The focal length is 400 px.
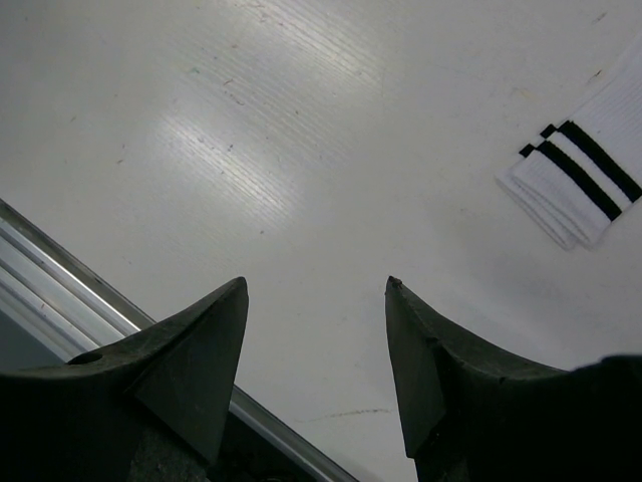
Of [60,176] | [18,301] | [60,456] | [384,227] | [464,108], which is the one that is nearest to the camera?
[60,456]

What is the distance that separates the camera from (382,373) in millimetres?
334

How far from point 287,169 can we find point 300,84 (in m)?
0.066

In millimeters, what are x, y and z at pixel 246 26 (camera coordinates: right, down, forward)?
(-65, -166, 306)

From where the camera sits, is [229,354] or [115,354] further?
[229,354]

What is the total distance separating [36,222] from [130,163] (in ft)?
0.413

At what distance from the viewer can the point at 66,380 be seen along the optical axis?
0.162 ft

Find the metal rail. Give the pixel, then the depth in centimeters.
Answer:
[61,282], 38.7 centimeters

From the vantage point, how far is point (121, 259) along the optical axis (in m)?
0.370

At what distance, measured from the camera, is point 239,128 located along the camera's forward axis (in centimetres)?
32.3

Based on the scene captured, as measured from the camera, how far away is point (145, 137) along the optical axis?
341 millimetres

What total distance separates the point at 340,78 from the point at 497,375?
0.907ft

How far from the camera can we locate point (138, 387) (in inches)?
2.63

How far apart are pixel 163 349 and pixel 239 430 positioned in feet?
1.080

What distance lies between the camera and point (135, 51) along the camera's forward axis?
1.079ft

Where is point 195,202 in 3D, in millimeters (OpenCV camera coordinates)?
(-116, -32, 343)

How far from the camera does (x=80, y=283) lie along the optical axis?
383 millimetres

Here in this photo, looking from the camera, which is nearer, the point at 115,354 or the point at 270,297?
the point at 115,354
